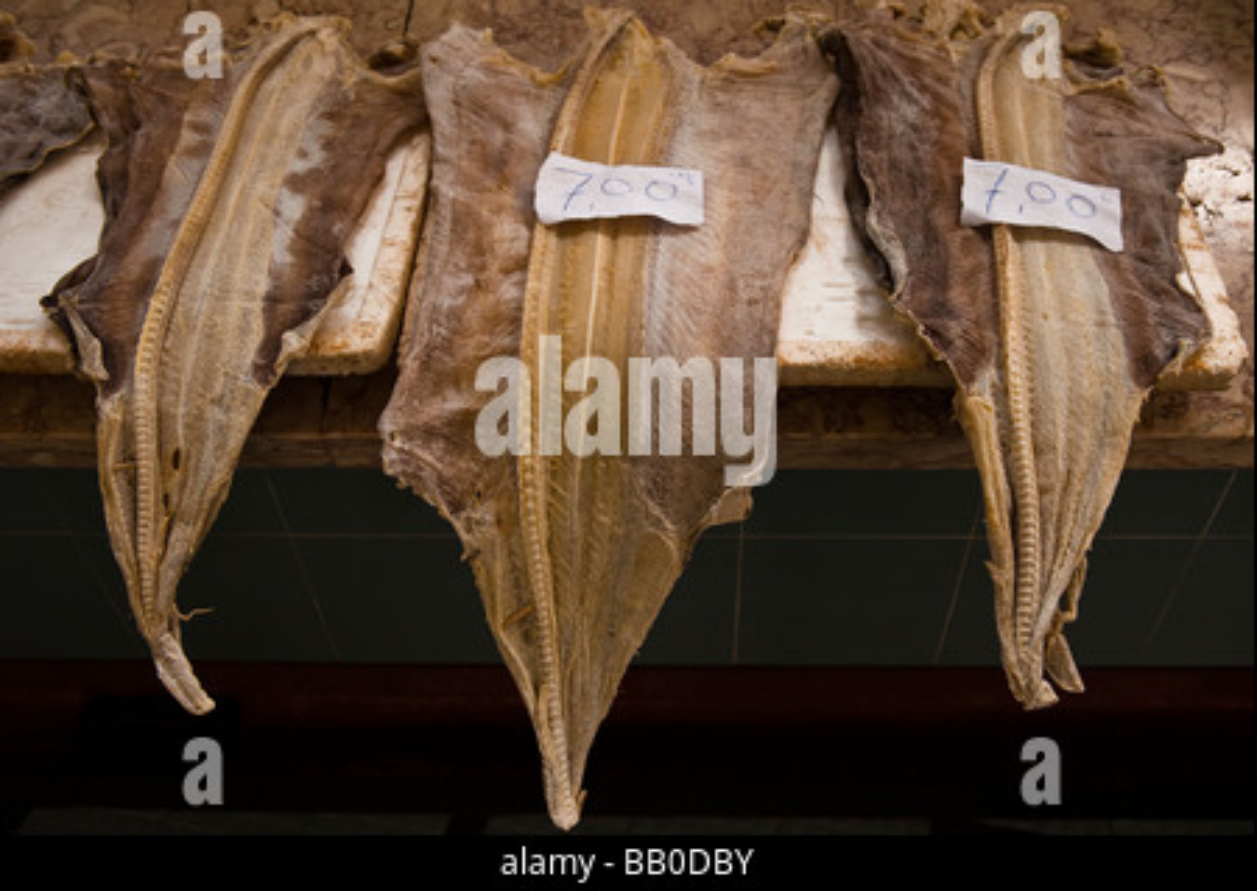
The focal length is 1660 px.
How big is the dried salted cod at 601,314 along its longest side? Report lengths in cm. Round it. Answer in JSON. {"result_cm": 45}
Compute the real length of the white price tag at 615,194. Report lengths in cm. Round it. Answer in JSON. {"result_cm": 10}
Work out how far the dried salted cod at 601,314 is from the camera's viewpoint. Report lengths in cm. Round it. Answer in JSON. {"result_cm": 92}
